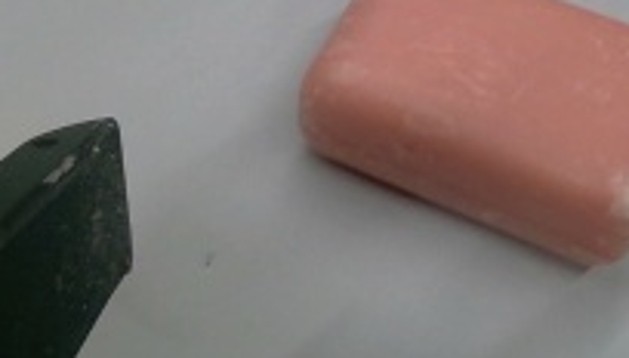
depth reading for the soap @ <494, 103>: 0.135 m.
closest between pixel <23, 229> and pixel <195, 205>: Pixel <23, 229>.
estimated depth of pixel <226, 26>: 0.181 m.
pixel <488, 134> depth (from camera): 0.132 m.
the soap @ <494, 103> → pixel <124, 356> length: 0.089 m.
farther from viewpoint pixel <53, 229> vs pixel <124, 356>: Pixel <124, 356>.
